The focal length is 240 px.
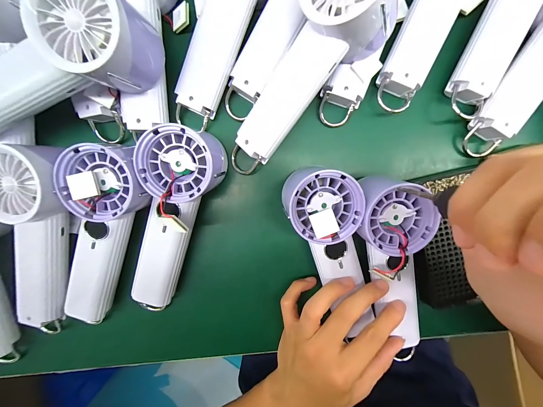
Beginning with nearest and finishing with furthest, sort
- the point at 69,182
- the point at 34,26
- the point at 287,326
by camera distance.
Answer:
the point at 34,26 → the point at 69,182 → the point at 287,326

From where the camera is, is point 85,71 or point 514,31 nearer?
point 85,71

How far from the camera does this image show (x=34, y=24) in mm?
155

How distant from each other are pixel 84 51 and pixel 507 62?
356 mm

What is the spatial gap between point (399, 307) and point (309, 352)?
0.312 feet

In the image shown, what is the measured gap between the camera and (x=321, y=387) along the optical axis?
0.665 ft

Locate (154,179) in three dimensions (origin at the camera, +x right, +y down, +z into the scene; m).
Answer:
(-0.100, -0.021, 0.202)

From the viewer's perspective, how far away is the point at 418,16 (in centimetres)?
21.7

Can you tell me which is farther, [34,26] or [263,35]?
[263,35]

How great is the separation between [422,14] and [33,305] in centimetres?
45.6

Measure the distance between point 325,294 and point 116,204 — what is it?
0.199 metres

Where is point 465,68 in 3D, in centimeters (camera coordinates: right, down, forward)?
(18.6, -13.0, 22.6)

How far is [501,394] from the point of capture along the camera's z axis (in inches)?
18.45

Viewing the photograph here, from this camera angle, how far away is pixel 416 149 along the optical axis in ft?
0.873

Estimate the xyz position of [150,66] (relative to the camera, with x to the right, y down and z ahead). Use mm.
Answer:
(-107, -122, 208)

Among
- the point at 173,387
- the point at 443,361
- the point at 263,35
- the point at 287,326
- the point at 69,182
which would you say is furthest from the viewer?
the point at 173,387

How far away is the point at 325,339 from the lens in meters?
0.208

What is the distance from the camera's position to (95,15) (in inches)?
6.19

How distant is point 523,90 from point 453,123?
5.7 cm

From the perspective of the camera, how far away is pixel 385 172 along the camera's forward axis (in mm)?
276

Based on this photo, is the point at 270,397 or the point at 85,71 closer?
the point at 85,71

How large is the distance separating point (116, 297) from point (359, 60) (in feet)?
1.100

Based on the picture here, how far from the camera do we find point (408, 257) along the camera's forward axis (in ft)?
0.731
